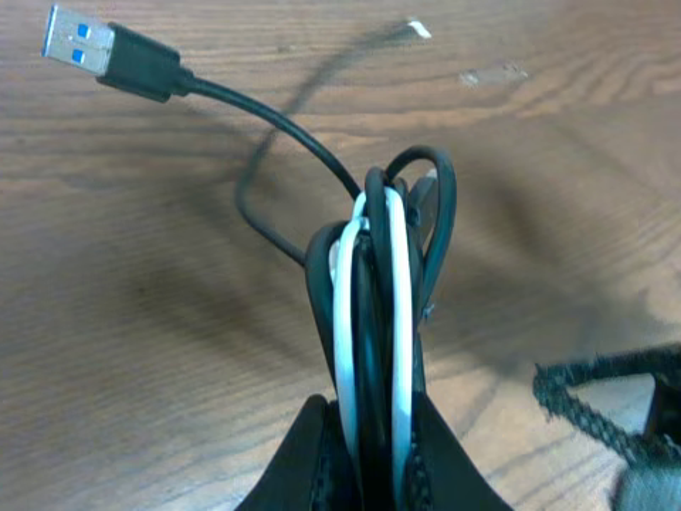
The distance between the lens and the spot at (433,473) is 6 centimeters.
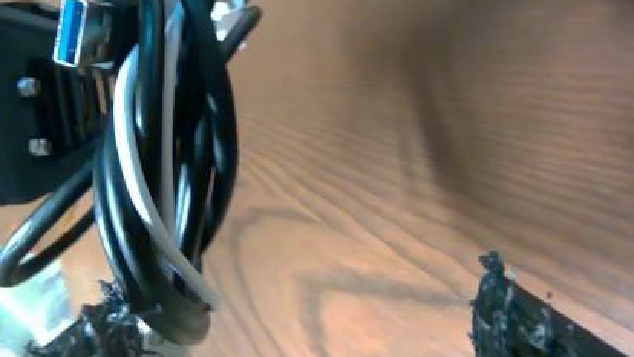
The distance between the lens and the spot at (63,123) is 17 centimeters.
